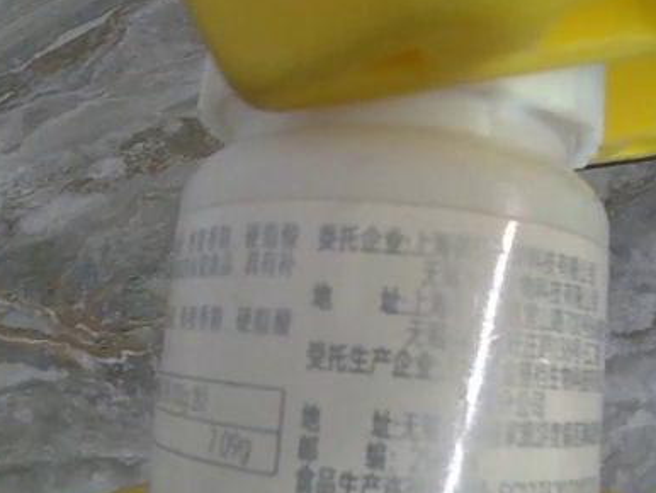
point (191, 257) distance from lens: 6.5 cm
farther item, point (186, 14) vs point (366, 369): point (186, 14)
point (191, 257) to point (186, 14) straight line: 35.0 cm
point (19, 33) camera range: 35.9 cm
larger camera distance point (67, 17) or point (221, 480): point (67, 17)
